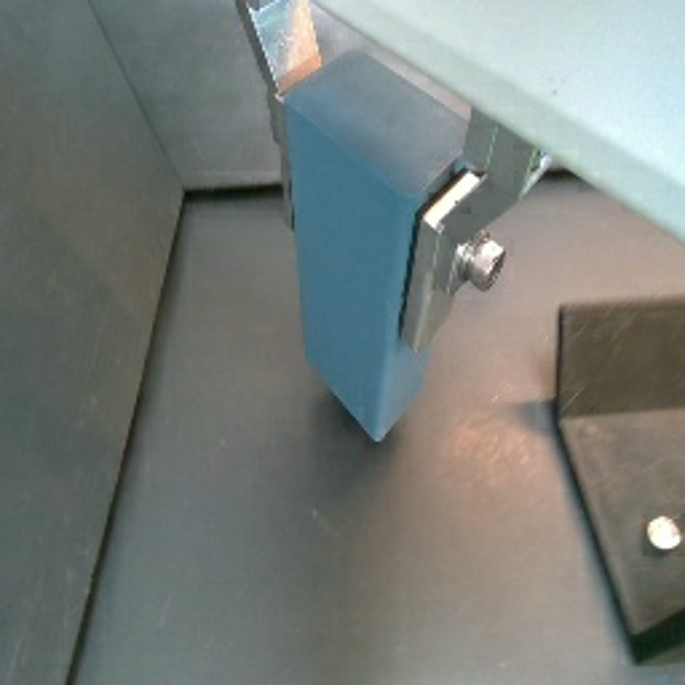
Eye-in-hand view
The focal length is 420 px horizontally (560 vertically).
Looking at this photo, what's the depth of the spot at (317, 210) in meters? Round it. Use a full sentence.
The camera sees the spot at (317, 210) at a depth of 0.13 metres.

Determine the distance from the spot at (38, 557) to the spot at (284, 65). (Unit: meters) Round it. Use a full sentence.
From the spot at (38, 557) to the spot at (284, 65) it is 0.16 metres.

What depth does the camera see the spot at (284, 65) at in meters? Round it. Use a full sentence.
The spot at (284, 65) lies at roughly 0.13 metres from the camera.

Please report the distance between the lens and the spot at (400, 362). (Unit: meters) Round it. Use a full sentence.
From the look of it, the spot at (400, 362) is 0.15 metres from the camera.

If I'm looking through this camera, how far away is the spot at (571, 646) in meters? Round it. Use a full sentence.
The spot at (571, 646) is at a depth of 0.16 metres.

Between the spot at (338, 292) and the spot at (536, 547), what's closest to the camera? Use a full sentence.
The spot at (338, 292) and the spot at (536, 547) differ in depth, and the closer of them is the spot at (338, 292).

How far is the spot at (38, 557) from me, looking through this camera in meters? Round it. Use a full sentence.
Relative to the camera, the spot at (38, 557) sits at a depth of 0.15 metres.

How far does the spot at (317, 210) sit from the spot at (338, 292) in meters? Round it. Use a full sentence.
Taking depth into account, the spot at (338, 292) and the spot at (317, 210) are 0.02 metres apart.

